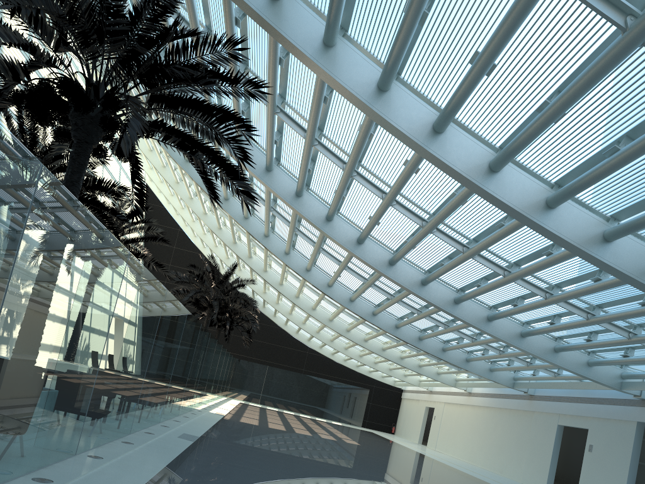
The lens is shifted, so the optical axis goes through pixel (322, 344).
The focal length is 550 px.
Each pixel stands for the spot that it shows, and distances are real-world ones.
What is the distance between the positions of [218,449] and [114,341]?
13.3 ft

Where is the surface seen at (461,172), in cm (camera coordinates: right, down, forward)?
(193, -239, 763)

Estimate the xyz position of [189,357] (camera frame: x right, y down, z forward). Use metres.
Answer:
(-3.57, 0.36, 14.77)

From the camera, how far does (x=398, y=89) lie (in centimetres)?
761

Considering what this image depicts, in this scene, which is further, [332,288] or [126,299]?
[332,288]

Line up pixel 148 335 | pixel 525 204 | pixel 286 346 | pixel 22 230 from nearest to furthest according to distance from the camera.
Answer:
1. pixel 22 230
2. pixel 525 204
3. pixel 148 335
4. pixel 286 346

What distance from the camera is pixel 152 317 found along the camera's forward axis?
9.18 metres

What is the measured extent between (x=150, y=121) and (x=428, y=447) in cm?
2584

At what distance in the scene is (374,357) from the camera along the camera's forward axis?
106 feet

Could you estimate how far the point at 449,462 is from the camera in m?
22.2

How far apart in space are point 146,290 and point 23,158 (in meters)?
4.50

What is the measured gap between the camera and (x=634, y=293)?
980 cm

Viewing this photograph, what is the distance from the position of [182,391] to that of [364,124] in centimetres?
898

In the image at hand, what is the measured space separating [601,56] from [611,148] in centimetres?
145

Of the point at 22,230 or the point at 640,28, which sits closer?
the point at 22,230

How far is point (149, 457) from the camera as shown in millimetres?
8052

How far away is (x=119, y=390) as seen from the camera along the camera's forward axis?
8.22m

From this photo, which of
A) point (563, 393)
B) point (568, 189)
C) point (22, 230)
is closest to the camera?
point (22, 230)

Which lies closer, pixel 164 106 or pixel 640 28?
pixel 640 28

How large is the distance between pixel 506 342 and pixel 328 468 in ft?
18.9

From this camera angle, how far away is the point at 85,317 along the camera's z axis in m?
6.01

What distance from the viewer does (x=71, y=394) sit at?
614 centimetres

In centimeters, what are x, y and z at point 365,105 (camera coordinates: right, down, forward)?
(59, -329, 758)
